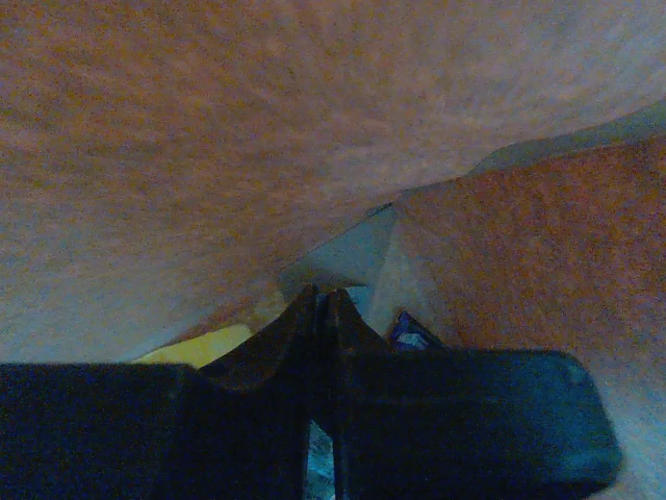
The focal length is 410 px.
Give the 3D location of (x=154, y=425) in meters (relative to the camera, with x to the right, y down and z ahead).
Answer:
(-0.014, 0.013, 0.031)

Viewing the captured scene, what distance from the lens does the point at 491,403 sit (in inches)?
1.25

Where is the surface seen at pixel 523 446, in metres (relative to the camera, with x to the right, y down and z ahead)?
(0.013, 0.015, 0.030)

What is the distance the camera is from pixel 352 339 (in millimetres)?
95

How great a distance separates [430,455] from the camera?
0.029 metres

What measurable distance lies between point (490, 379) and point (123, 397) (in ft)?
0.096

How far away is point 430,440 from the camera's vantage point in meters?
0.030

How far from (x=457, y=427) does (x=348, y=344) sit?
6.2cm

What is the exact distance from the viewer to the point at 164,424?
0.101ft

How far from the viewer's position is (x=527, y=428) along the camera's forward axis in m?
0.030

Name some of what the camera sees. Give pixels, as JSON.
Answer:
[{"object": "thin silvery packet", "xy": [315, 464]}, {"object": "yellow packet", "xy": [199, 349]}]

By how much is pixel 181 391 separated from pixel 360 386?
1.4 centimetres

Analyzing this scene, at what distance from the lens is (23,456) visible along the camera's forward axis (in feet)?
0.097

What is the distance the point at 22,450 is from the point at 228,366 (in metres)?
0.050

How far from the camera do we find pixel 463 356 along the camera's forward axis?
1.36 inches
